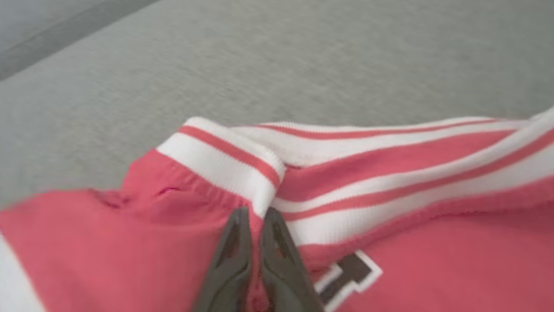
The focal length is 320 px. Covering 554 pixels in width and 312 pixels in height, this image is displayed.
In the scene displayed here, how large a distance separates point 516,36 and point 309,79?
109 millimetres

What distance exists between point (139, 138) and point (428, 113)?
0.115 m

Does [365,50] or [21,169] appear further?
[365,50]

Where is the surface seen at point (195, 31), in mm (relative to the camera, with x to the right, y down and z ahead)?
(-44, -66, 176)

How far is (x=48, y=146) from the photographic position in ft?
0.418

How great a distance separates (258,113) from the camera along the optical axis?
13.3 cm

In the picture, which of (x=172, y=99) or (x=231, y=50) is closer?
(x=172, y=99)

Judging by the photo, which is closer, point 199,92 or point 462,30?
point 199,92

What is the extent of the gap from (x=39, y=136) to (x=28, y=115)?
0.019 meters

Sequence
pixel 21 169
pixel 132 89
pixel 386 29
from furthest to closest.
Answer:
1. pixel 386 29
2. pixel 132 89
3. pixel 21 169

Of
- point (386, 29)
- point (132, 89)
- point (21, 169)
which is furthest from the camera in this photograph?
point (386, 29)

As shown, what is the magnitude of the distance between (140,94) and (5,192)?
0.067 meters

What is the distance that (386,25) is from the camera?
17.3 centimetres

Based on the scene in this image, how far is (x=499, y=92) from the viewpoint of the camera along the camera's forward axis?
0.142 meters

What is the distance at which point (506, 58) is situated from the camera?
156 mm

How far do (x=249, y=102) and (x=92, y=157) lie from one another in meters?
0.067

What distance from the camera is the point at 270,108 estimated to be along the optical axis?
13.5cm

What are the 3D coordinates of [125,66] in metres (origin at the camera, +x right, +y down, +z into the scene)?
(-0.076, -0.045, 0.160)

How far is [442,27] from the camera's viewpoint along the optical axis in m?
0.172

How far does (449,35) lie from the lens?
167mm

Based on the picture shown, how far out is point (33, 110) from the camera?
143 millimetres

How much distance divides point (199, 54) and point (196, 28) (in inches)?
1.00

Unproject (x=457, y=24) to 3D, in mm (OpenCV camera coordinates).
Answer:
(91, -66, 173)
